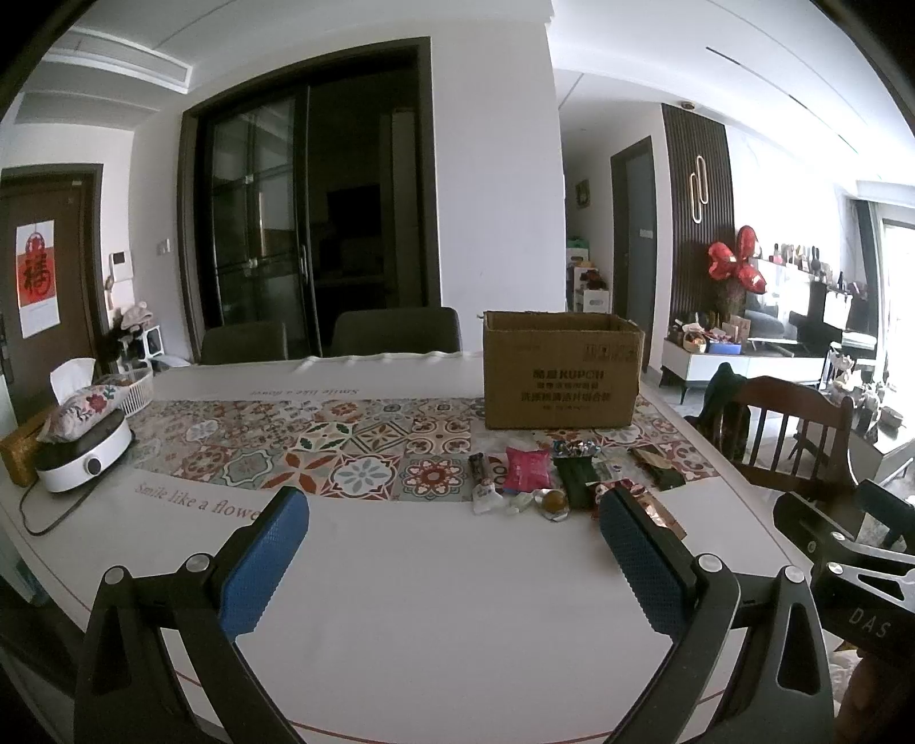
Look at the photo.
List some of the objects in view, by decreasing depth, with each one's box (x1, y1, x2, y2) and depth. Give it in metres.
brown cardboard box: [729, 314, 751, 343], 2.010 m
red balloon: [708, 242, 738, 280], 1.972 m
dark grey chair: [200, 321, 289, 365], 0.967 m
dark grey chair: [332, 307, 462, 356], 0.966 m
brown cardboard box: [483, 311, 644, 429], 0.474 m
round brown candy: [542, 489, 567, 514], 0.348 m

